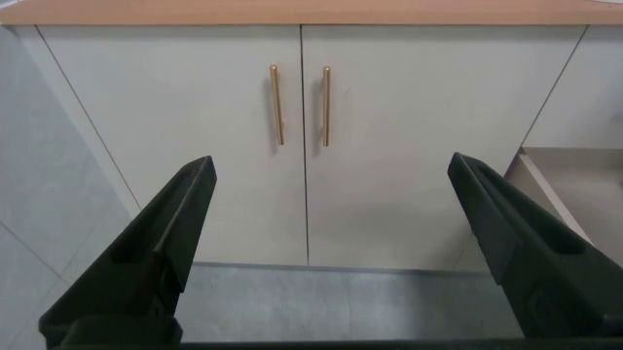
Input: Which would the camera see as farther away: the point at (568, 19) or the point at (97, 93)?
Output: point at (97, 93)
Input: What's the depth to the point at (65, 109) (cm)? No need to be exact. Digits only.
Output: 49
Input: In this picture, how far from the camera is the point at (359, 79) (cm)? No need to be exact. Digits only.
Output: 44
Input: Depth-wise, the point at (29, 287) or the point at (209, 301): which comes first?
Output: point at (29, 287)
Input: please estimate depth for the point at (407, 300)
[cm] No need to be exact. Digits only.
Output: 86
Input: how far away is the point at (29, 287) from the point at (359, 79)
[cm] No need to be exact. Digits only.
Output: 57
